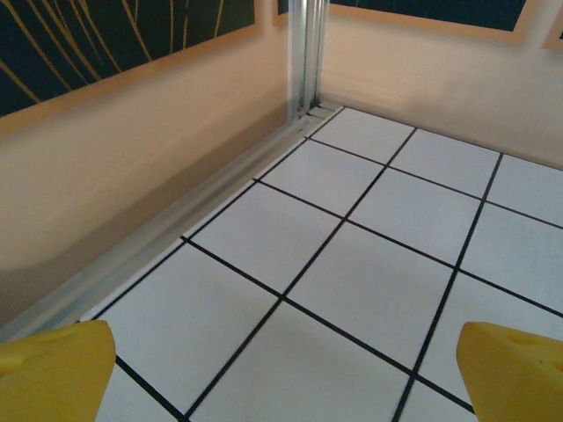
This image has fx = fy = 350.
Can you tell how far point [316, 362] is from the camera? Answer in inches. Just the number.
8.7

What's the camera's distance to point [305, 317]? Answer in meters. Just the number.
0.244

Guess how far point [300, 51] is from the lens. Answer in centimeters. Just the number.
47.2

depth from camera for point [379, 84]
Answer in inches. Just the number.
18.3

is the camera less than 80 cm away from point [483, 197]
Yes.

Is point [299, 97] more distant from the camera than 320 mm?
Yes.

